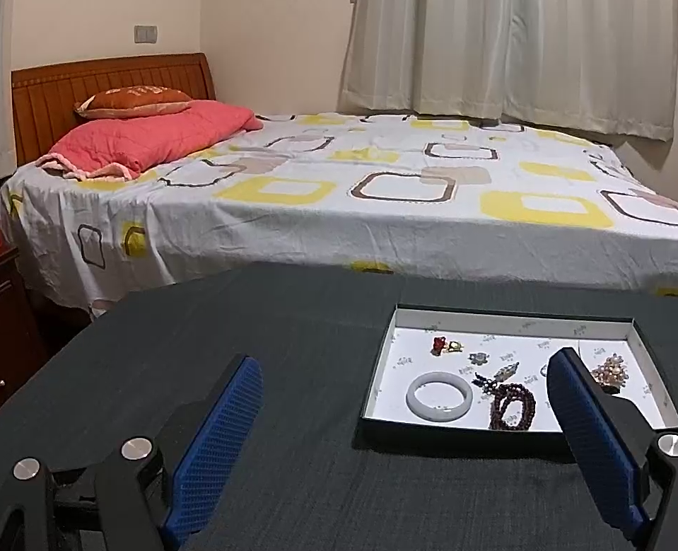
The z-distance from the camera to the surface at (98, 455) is 374 mm.
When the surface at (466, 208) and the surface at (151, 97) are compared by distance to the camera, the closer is the surface at (466, 208).
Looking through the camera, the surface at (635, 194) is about 896 mm away.
